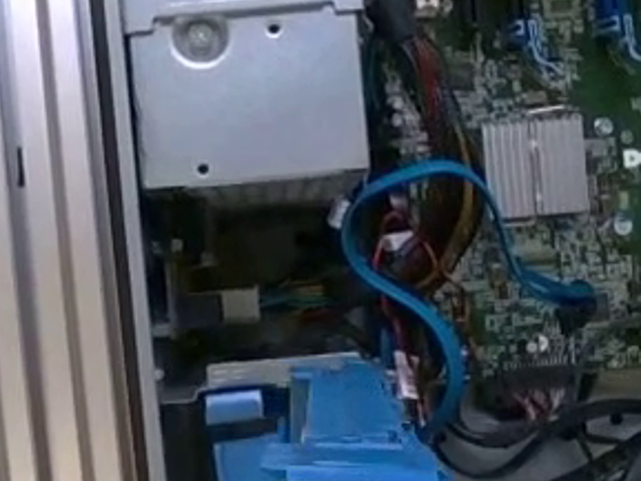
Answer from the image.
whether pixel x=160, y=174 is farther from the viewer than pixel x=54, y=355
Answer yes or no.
no
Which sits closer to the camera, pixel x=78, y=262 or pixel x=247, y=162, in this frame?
pixel x=247, y=162
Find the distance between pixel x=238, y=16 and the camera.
about 24.1 centimeters
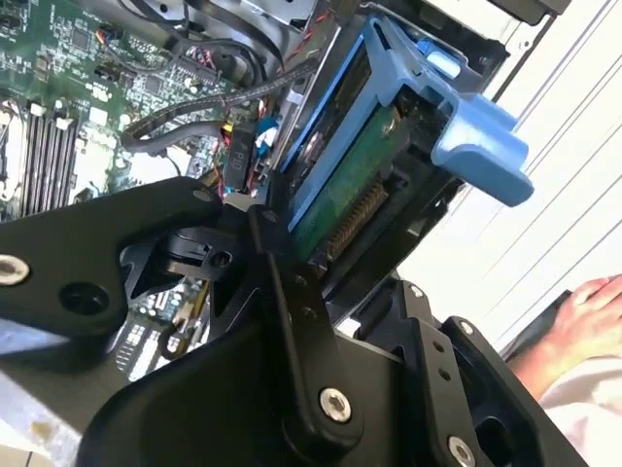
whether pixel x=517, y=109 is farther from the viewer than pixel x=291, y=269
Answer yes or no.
yes
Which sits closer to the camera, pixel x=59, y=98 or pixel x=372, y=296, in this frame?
pixel x=372, y=296
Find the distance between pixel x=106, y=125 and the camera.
about 32.5 centimeters
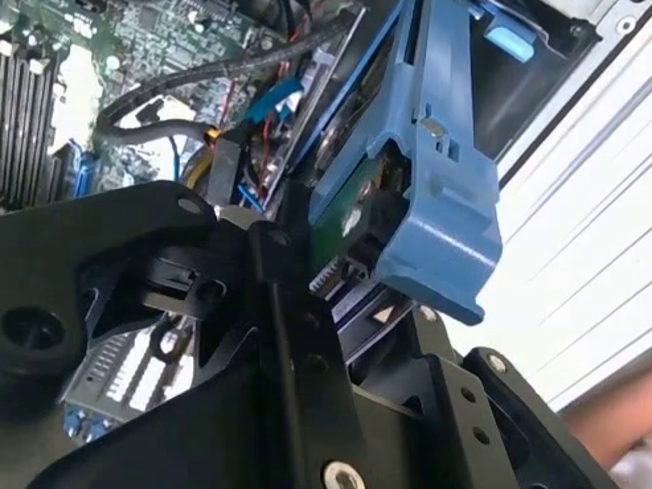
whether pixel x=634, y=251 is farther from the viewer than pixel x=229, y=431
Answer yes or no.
yes
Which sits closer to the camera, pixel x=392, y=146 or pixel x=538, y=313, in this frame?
pixel x=392, y=146
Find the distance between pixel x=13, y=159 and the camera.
about 39.4 centimeters
